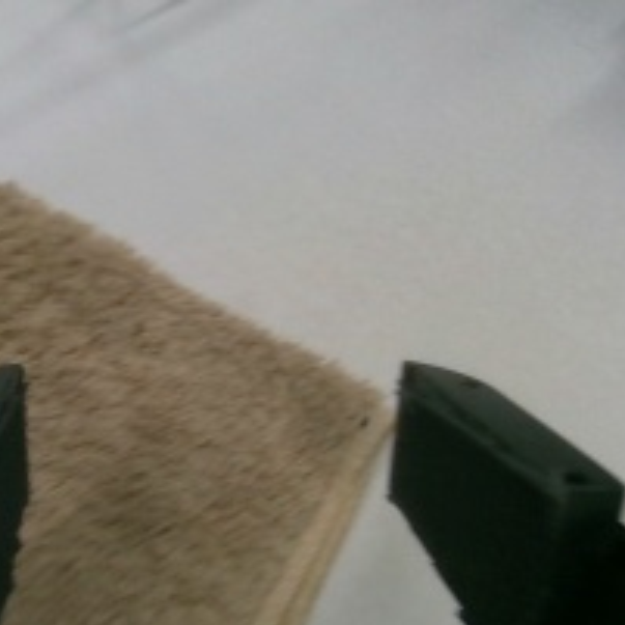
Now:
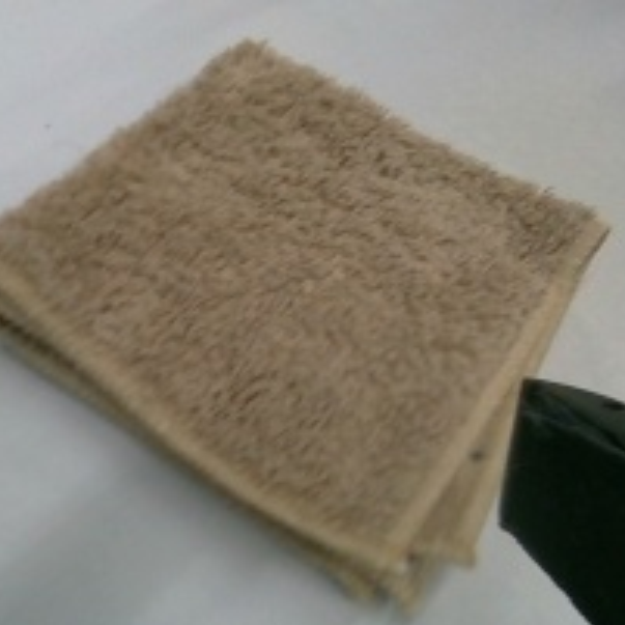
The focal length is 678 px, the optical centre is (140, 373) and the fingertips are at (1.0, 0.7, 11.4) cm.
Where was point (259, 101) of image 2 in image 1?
out of view
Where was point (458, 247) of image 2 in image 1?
[219, 452]
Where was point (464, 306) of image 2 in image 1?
[217, 540]
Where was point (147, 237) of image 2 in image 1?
out of view
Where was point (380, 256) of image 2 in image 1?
[122, 476]
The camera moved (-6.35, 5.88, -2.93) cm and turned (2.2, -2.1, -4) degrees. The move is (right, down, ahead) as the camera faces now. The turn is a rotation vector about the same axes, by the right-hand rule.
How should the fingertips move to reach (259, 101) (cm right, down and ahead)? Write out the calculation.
Same point in image 1: out of view, so can't triangulate
Depth: about 20.1 cm
Right of the camera = (x - centre x) * depth / focal length = (259 - 140) * 20.1 / 678 = 3.5 cm
Down from the camera = (y - centre y) * depth / focal length = (101 - 373) * 20.1 / 678 = -8.1 cm
From the fingertips = (right, down, depth) - fingertips = (3.5, -8.1, 20.1) - (1.0, 0.7, 11.4) = (2.5, -8.8, 8.7) cm
Between the fingers? no
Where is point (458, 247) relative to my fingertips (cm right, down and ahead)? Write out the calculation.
Same point in image 1: (219, 452)
Lens distortion: small
Without the rotation = (219, 452) rotated by (-2.2, 2.1, 4) degrees = (238, 485)
Disparity in y = 485 - 247 = 238 px
Pixels from centre = 485 - 373 = 112 px
Depth = (focal length * move down - pixels from centre * move ahead) / disparity = (678 * 5.88 - 112 * (-2.93)) / 238 = (3986.64 - (-328.16)) / 238 = 4314.8 / 238 = 18.1 cm
Right of the camera = (x - centre x) * depth / focal length = (458 - 140) * 18.1 / 678 = 8.5 cm
Down from the camera = (y - centre y) * depth / focal length = (247 - 373) * 18.1 / 678 = -3.4 cm
From the fingertips = (right, down, depth) - fingertips = (8.5, -3.4, 18.1) - (1.0, 0.7, 11.4) = (7.5, -4.1, 6.7) cm
Between the fingers? no
